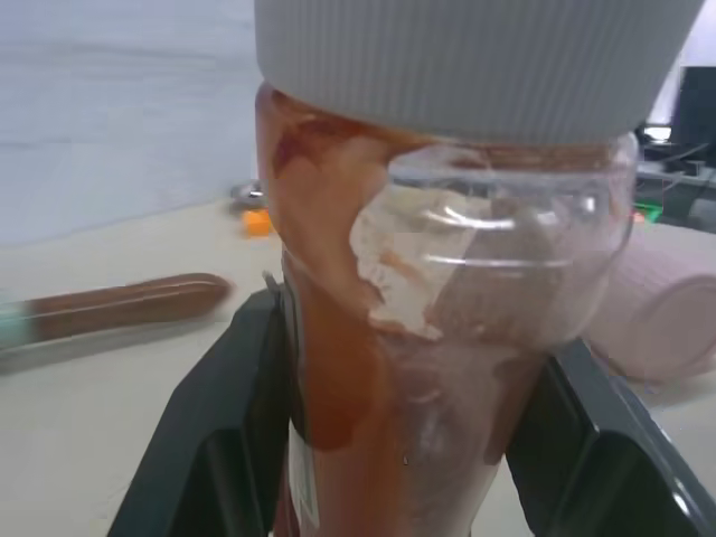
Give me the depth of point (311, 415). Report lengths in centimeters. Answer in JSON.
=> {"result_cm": 7}
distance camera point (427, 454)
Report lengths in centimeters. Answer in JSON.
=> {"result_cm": 7}
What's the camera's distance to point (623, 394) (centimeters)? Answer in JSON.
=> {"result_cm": 6}
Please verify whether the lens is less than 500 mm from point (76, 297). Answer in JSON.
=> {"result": true}
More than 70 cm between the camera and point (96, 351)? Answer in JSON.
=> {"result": false}
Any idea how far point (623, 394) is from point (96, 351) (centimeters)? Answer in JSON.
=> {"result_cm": 30}
